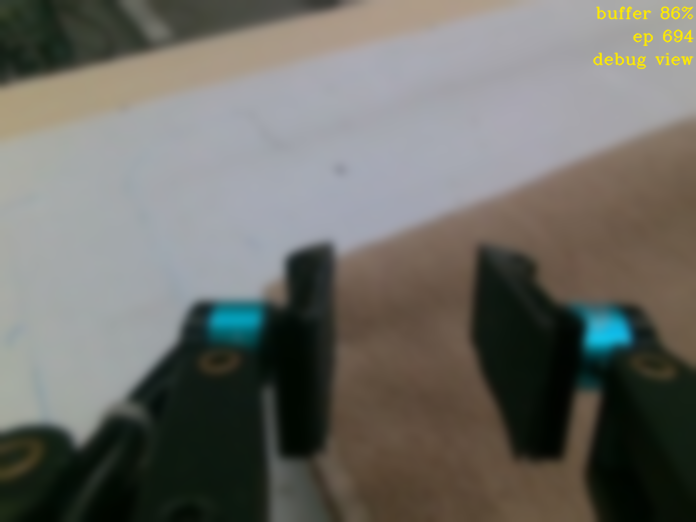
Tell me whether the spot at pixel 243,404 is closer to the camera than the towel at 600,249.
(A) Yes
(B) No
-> A
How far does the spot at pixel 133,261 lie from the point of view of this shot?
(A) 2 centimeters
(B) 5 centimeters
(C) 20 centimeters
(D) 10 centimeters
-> C
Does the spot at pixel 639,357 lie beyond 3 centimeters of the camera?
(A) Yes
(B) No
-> A
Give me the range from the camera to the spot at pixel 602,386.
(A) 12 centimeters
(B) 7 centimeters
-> B
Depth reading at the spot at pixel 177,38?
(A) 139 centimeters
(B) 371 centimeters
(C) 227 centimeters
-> A
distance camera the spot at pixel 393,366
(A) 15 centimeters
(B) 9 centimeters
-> A
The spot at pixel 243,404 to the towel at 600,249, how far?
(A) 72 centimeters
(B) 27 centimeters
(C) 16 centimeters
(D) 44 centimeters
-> C
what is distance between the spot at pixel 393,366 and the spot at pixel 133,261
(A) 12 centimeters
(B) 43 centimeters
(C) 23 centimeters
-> A
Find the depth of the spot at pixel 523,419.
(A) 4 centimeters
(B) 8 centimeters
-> B
